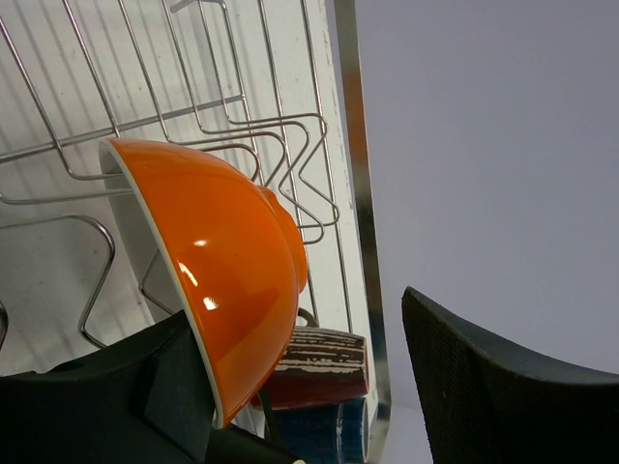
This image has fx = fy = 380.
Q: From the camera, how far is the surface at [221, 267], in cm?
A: 10.7 cm
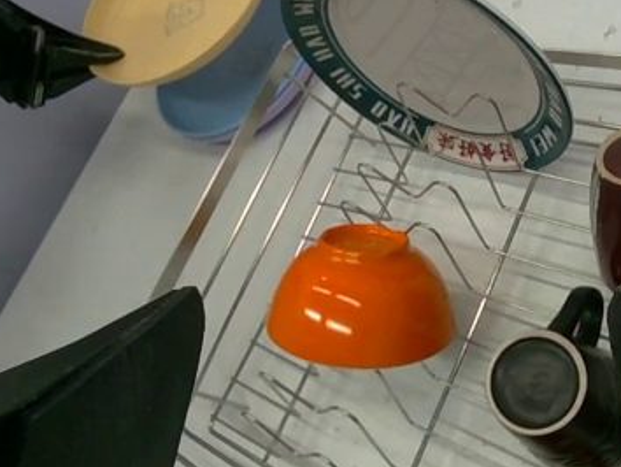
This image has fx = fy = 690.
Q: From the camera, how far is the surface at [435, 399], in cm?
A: 44.9 cm
